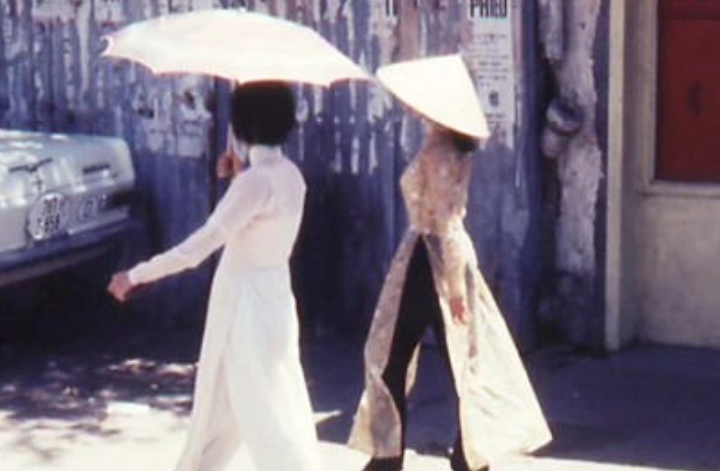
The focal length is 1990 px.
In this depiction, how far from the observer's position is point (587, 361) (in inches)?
391

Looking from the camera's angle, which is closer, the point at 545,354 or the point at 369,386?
the point at 369,386

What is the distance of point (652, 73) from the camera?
9.93 m

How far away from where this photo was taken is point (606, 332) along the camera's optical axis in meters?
9.97

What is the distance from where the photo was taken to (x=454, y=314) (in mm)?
7746

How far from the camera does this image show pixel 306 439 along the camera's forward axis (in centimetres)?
700

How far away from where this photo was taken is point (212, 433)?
7.05 metres

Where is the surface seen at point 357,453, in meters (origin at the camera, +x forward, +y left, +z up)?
(8.57, 0.01, -0.94)

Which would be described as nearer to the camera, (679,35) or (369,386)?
(369,386)

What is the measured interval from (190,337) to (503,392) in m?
3.27

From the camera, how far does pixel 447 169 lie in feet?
25.2

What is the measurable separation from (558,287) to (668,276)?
56cm

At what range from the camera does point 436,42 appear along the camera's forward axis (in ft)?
32.8

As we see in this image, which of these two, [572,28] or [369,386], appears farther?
[572,28]

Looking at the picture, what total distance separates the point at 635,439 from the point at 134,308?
3.48 m

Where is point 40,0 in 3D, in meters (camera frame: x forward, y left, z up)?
(11.10, 1.79, 1.31)

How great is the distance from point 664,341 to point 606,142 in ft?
3.59

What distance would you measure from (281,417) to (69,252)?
328 cm

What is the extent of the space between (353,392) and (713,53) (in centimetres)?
244

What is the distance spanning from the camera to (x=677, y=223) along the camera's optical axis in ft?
32.8

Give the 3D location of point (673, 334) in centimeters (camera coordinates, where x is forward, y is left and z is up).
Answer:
(1011, -159, -50)
